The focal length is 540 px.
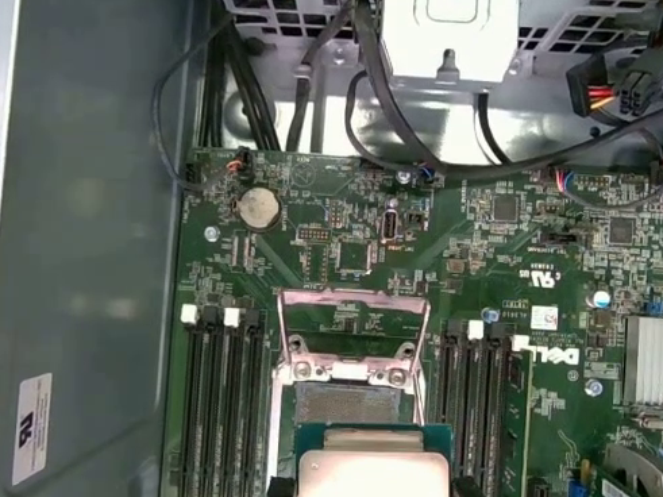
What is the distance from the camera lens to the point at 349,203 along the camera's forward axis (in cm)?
27.0

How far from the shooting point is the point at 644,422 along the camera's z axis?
0.25m

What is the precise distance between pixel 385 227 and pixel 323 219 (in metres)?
0.03

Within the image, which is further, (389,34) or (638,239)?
(638,239)

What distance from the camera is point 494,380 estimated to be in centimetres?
25.6

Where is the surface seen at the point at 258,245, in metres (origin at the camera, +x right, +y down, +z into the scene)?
(-0.037, -0.002, 0.271)

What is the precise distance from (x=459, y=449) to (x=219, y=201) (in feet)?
0.56

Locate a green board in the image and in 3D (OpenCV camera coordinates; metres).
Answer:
[478,231], at (0.074, -0.008, 0.266)

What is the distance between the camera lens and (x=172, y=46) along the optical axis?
25.4 centimetres

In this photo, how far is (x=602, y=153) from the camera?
27.7cm

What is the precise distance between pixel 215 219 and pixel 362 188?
0.08 m

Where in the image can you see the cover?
[354, 300]

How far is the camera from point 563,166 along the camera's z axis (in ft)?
0.82

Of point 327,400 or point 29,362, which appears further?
point 327,400

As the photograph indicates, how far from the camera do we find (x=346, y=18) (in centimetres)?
25.3

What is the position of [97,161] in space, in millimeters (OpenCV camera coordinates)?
(-80, -30, 186)

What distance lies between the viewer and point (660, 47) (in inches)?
7.28

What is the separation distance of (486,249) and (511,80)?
94mm

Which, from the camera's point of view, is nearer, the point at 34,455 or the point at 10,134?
the point at 10,134
